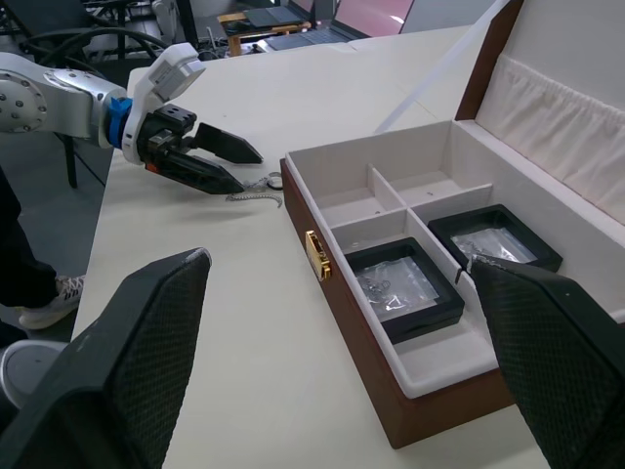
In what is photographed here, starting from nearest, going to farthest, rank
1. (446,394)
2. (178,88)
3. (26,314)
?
(446,394) < (178,88) < (26,314)

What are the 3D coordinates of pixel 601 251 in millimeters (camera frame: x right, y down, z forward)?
(180, 10, 234)

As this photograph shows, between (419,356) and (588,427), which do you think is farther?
(419,356)

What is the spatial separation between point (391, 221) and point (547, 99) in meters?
0.15

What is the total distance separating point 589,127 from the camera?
0.26 metres

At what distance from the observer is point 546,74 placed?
28.5 centimetres

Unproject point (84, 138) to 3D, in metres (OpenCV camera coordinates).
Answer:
(-0.216, -0.091, 0.356)

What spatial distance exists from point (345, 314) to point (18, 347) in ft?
1.05

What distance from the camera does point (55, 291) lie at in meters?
1.07

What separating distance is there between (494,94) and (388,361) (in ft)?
0.87

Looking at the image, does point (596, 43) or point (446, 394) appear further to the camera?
point (596, 43)

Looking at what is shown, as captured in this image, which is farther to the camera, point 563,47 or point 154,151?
point 154,151

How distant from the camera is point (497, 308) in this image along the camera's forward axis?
8.9 cm

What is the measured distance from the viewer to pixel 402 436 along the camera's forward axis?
0.19m

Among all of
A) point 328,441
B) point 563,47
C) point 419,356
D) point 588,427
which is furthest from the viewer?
point 563,47

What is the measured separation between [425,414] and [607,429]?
130 mm

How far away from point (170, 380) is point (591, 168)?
293 millimetres

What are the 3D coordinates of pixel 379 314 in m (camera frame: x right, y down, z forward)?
(0.044, 0.052, 0.248)

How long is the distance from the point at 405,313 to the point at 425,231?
67 mm

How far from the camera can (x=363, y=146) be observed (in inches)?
13.20

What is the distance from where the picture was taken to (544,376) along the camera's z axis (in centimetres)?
7.3

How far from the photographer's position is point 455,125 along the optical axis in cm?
34.2

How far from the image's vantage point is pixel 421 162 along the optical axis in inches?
14.08
